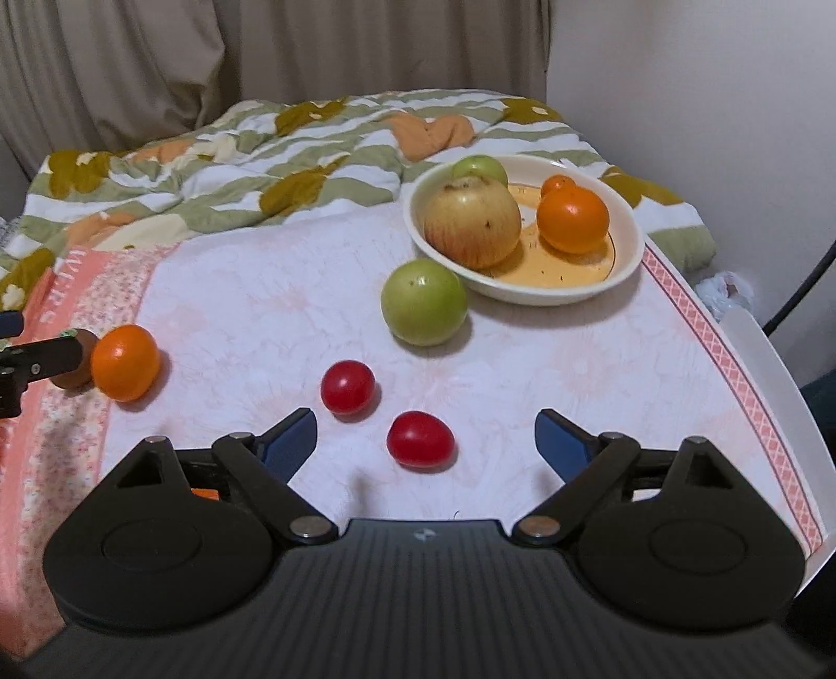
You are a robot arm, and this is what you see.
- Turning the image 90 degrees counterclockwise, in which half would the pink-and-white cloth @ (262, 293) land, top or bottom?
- Bottom
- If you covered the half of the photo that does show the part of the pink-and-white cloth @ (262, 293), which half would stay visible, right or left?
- Right
